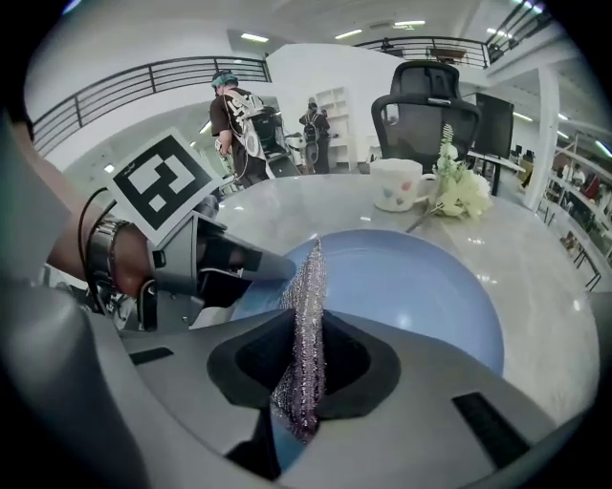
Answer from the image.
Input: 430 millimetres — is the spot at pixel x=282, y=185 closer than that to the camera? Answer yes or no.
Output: No.
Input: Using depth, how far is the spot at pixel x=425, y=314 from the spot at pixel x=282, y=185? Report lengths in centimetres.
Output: That's roughly 59.8 centimetres.
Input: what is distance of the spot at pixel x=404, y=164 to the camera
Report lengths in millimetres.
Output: It's about 236 millimetres away.
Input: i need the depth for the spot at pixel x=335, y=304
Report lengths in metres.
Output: Depth: 0.149 metres.
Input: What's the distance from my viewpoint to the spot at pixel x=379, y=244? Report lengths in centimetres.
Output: About 17.9 centimetres from the camera.
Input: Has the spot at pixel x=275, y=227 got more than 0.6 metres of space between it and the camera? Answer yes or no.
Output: No.
